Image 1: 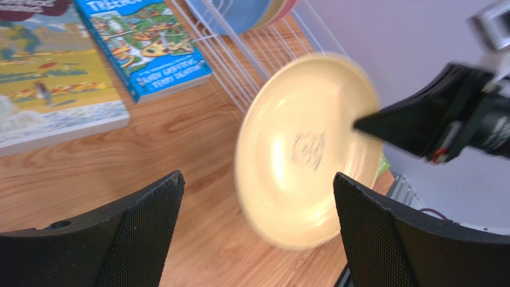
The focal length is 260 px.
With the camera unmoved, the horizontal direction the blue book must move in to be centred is right.
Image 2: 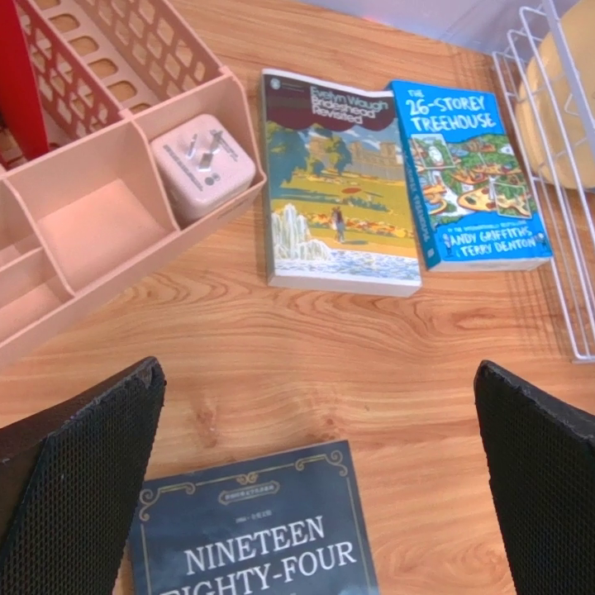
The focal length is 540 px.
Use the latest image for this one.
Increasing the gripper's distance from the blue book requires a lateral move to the left.
